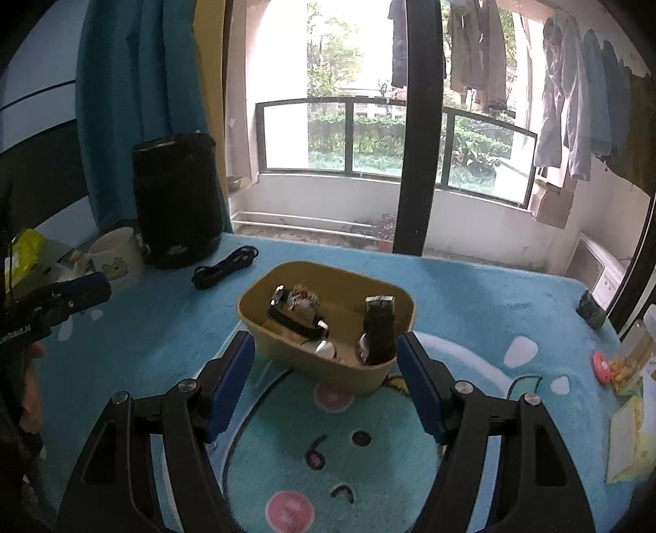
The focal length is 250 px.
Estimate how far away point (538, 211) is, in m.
1.340
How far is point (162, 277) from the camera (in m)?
0.355
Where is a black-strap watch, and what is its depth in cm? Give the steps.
Position in the image: (379, 328)
Opposite edges: (362, 330), (394, 330)
Span in the image = 394 - 362 = 32 px
True span ≈ 2.6 cm
Depth = focal length · true span / span in the image = 250 · 2.6 / 32 = 20.3 cm
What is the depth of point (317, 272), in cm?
29.2
